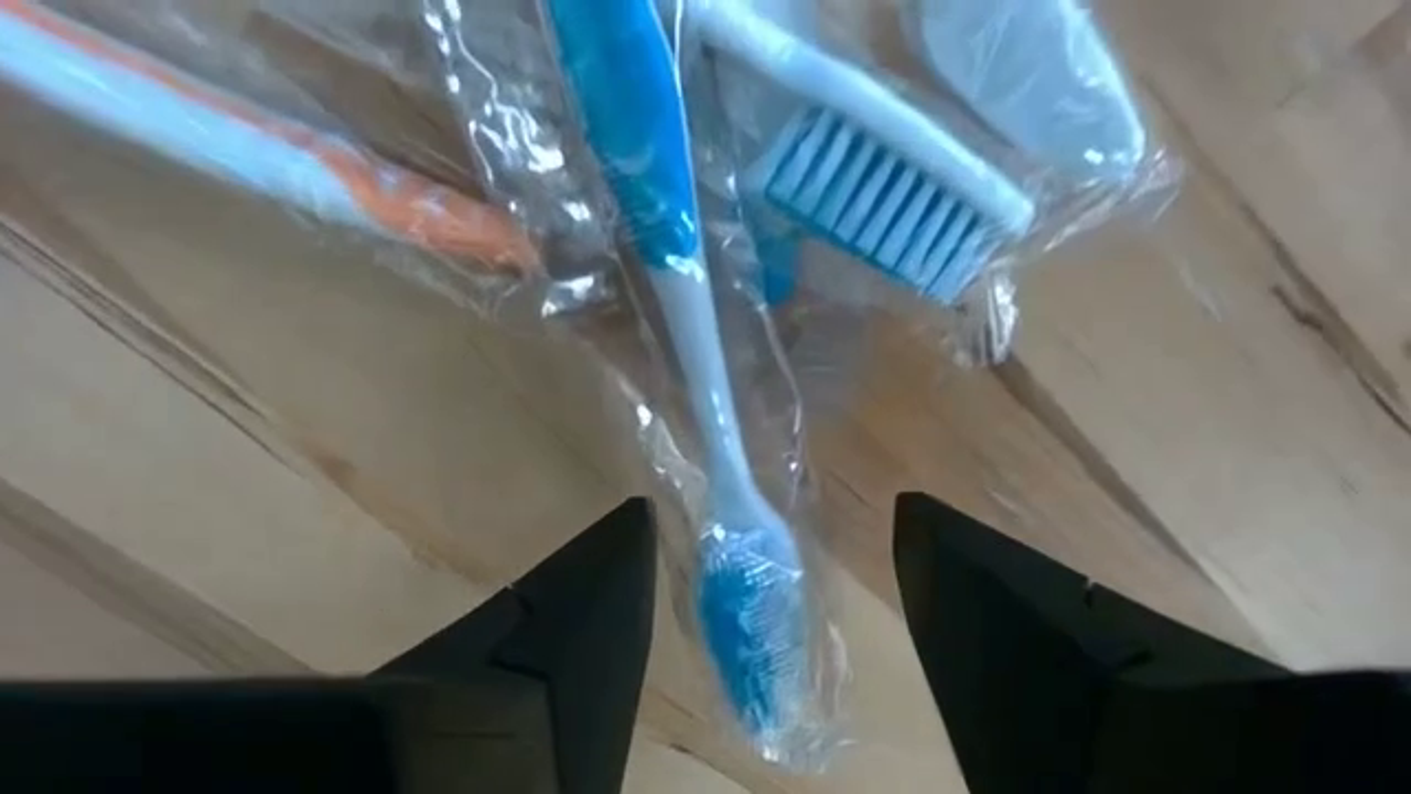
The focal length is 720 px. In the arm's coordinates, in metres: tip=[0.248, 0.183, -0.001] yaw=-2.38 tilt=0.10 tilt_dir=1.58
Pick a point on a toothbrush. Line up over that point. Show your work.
Toothbrush: pixel (84, 73)
Going straight down, the gripper lands at: (789, 517)
Offset right in the picture ≈ -0.084 m
Offset up in the picture ≈ 0.061 m
Picture right, in the arm's axes = (cos(yaw), sin(yaw)) = (cos(-2.38), sin(-2.38)) = (-0.724, -0.690)
Picture up, in the arm's axes = (-sin(yaw), cos(yaw)) = (0.690, -0.724)
Move = offset right × picture right + offset up × picture up = -0.084 × (-0.724, -0.690) + 0.061 × (0.690, -0.724) = (0.103, 0.014) m
Target = tip + move = (0.248, 0.183) + (0.103, 0.014) = (0.351, 0.197) m
Distance to move = √(0.103² + 0.014²) = 0.104 m
Already lined up (within 0.02 m)? 0.104 ≥ 0.02, so no
